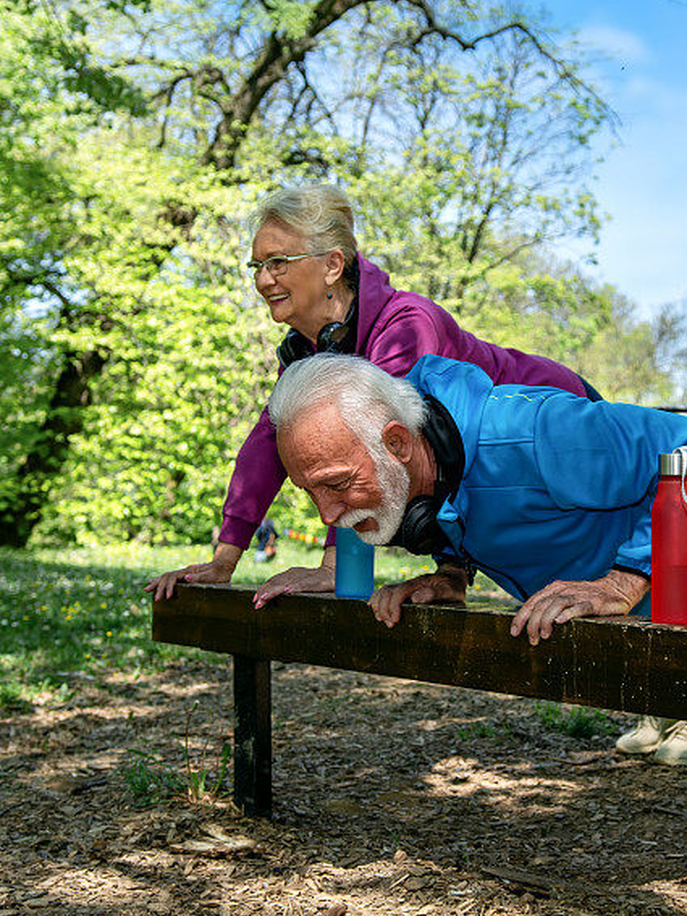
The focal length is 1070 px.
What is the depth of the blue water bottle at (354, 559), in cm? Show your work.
Edges: (351, 528), (348, 599)
Real size ≈ 18.6 cm
Size in the image = √((351 - 348)² + (599 - 528)²) = 71 px
Depth = focal length × real size / size in the image = 1070 × 18.6 / 71 = 280.3 cm
